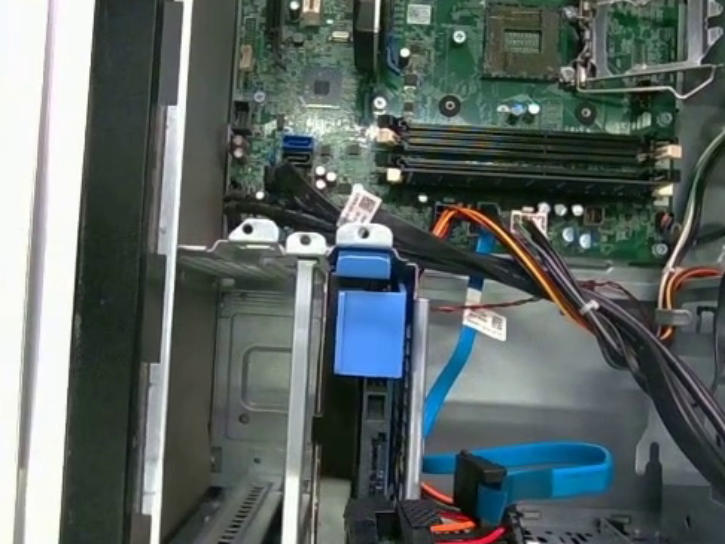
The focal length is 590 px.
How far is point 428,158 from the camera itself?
12.80 inches

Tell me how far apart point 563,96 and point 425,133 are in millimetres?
82

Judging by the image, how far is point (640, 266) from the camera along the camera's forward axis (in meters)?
0.33

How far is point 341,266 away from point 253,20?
0.22 m

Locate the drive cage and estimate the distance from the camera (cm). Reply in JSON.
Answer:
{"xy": [250, 428], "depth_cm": 33.1}

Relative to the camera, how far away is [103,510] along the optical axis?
162mm

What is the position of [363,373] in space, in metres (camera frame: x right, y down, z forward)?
(0.000, 0.031, 0.181)

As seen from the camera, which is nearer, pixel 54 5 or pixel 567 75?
pixel 567 75

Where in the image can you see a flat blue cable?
(532, 462)

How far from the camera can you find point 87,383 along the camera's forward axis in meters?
0.16

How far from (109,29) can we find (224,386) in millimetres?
211

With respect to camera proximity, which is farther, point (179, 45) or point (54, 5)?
point (54, 5)

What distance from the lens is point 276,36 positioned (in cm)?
33.5

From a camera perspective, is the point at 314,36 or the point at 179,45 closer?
the point at 179,45

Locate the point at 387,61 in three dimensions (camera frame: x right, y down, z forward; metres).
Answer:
(0.014, -0.114, 0.327)

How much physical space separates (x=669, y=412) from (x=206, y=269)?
7.84 inches

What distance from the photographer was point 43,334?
34.1 cm

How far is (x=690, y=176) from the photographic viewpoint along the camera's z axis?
0.34 metres

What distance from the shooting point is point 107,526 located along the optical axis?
162mm
